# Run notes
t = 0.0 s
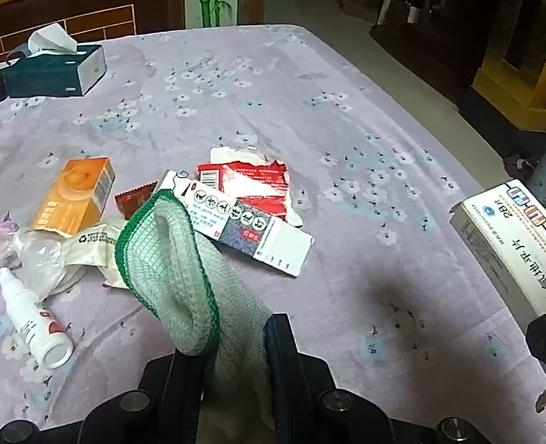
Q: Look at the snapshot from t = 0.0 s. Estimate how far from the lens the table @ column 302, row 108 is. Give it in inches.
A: Approx. 19.7 inches.
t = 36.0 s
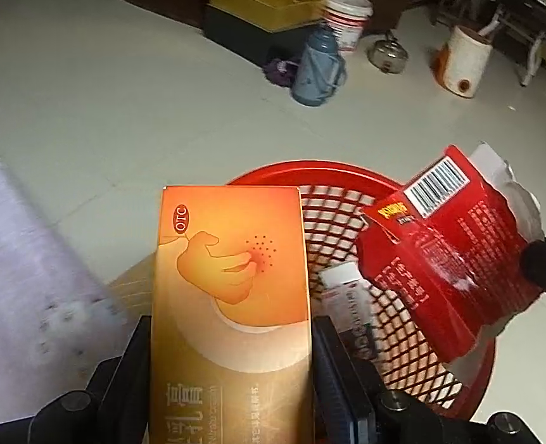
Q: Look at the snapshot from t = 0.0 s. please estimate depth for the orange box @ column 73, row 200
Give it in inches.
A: Approx. 12.5 inches.
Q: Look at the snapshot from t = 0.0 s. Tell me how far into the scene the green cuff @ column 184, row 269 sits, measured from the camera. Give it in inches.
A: Approx. 4.1 inches.
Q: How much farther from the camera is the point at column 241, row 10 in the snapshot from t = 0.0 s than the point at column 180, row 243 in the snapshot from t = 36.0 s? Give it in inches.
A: 42.1 inches.
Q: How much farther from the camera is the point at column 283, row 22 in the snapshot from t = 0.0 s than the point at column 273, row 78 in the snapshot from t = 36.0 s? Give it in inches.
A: 50.0 inches.
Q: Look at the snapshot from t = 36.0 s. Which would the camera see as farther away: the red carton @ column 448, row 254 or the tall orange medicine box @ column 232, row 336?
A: The red carton.
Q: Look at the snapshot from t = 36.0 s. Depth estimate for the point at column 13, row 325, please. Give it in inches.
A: Approx. 7.3 inches.
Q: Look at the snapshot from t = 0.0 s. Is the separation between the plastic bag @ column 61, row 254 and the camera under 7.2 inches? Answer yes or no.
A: No.
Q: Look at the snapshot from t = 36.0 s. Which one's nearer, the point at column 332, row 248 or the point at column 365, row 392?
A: The point at column 365, row 392.
